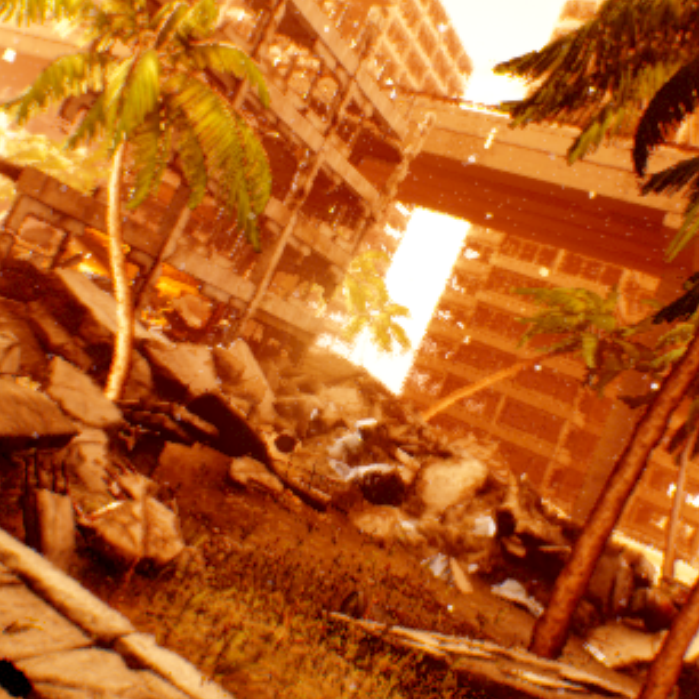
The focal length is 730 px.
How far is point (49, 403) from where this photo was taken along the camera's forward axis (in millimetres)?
8860

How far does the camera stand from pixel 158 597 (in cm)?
690

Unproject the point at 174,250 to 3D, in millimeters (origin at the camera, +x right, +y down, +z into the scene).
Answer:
(-5273, -3138, 22446)

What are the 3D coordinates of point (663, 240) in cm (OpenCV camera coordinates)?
(1580, -556, 3552)

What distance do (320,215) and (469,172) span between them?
1198cm

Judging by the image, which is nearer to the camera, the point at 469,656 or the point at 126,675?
the point at 126,675

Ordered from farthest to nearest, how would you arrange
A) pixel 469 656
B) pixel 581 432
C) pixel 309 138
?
pixel 581 432, pixel 309 138, pixel 469 656

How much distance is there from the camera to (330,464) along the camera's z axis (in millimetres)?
18930

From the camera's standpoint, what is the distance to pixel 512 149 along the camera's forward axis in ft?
126

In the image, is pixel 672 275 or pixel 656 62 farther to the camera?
pixel 672 275

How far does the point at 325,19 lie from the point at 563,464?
130 feet

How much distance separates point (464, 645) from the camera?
9975mm

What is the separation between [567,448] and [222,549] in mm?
46510

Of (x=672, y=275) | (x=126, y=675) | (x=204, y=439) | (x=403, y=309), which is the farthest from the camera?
(x=403, y=309)

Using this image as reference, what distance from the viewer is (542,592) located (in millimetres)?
14508

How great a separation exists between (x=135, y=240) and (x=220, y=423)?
799cm

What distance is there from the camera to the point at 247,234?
1355 centimetres

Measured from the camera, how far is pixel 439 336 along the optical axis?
62314 mm

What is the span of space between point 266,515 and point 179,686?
28.3ft

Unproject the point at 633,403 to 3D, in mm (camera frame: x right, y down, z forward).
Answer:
(12010, 2129, 30350)

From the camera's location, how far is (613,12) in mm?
8244

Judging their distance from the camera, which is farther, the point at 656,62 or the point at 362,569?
the point at 362,569

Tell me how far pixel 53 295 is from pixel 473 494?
11.3 m
